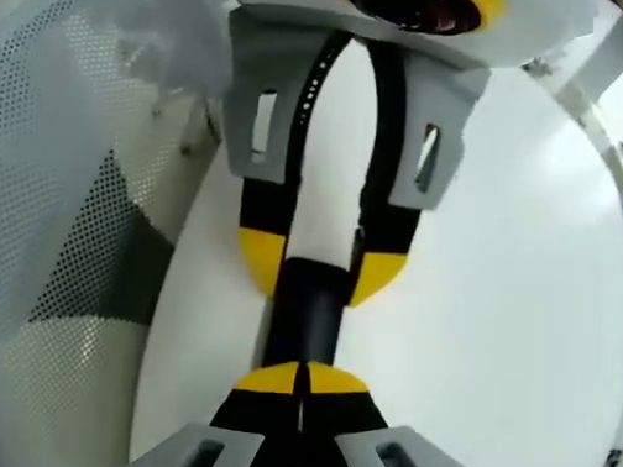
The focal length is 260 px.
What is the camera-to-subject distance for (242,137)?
0.090 meters

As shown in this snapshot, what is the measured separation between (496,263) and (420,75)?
18.4cm

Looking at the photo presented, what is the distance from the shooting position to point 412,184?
0.316 ft

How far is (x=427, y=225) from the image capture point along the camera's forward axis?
0.181 meters

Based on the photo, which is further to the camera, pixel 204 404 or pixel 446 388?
pixel 446 388

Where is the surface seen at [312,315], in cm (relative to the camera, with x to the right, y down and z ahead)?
(0.1, 4.3, 13.2)

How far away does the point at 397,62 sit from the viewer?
7.4 cm

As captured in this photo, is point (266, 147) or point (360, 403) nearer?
point (360, 403)

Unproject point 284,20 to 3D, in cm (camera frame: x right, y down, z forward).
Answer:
(-0.7, -6.6, 6.1)

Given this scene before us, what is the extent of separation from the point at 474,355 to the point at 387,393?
7.8 centimetres

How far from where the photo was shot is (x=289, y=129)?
8.8cm

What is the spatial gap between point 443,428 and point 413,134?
192mm

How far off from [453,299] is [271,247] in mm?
137

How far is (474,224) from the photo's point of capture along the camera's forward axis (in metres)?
0.192

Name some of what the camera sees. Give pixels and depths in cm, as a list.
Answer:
- remote [307,316]: 13.1 cm

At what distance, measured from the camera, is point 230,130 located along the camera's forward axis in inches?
3.50

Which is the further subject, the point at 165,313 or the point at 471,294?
the point at 471,294

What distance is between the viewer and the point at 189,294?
13.7 cm
